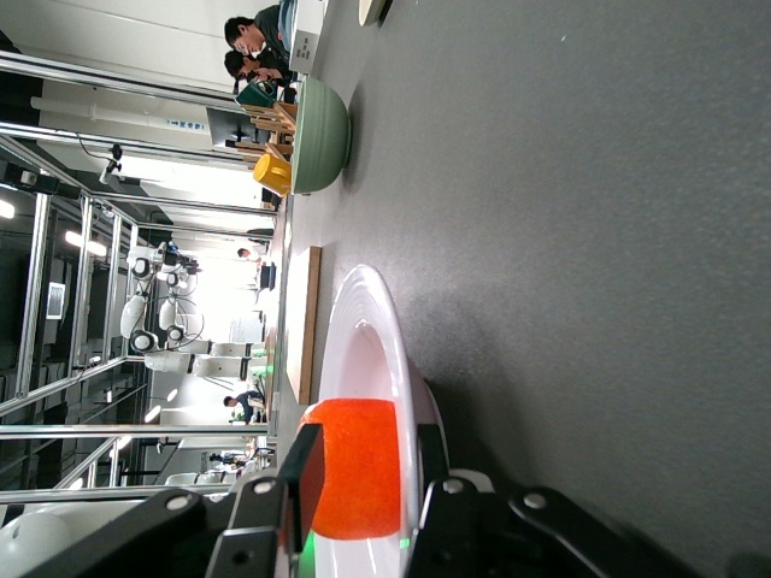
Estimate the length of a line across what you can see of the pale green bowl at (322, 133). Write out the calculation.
Real size: about 11.2 cm
Edges: (316, 191), (329, 87)
Size in the image = sqrt((329 - 316)^2 + (191 - 87)^2) = 105 px
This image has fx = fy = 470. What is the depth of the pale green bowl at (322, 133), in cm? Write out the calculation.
Distance = focal length * real size / size in the image = 470 * 11.2 / 105 = 50.1 cm
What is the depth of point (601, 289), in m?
0.121
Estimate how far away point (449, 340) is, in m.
0.212
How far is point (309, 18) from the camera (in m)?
1.108
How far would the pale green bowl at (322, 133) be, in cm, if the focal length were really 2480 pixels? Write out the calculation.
Distance = focal length * real size / size in the image = 2480 * 11.2 / 105 = 264.5 cm
